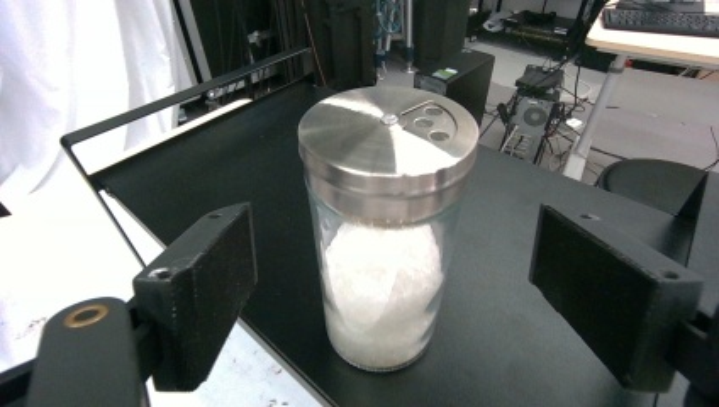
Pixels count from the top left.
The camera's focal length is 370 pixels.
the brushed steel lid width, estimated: 2 in.
